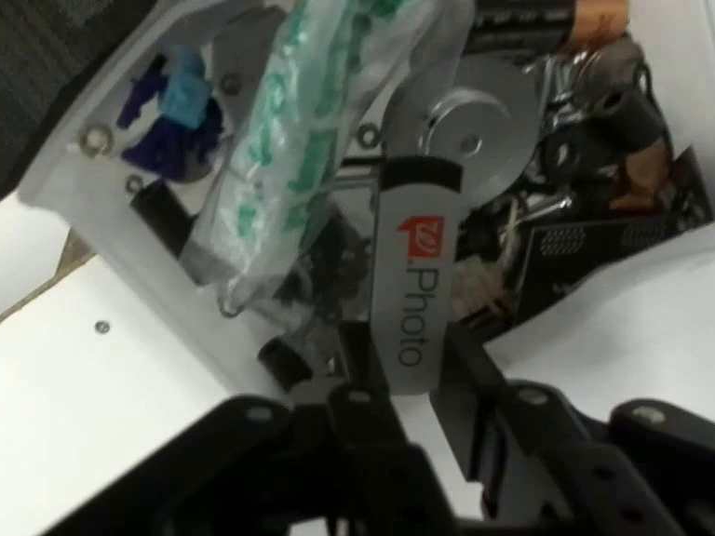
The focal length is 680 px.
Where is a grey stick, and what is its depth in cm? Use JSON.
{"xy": [406, 327], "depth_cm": 16.0}
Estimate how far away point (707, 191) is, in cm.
18.7
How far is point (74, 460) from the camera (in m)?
0.41
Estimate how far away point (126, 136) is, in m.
0.19
